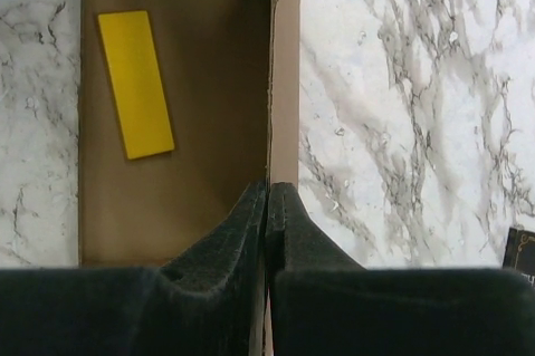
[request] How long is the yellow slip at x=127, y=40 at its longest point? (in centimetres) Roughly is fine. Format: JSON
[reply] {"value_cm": 9}
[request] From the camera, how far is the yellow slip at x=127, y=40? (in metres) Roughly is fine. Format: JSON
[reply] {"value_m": 0.27}
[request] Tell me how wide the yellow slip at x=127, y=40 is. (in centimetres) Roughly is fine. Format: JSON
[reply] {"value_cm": 3}
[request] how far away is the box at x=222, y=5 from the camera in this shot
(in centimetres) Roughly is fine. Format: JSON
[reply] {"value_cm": 29}
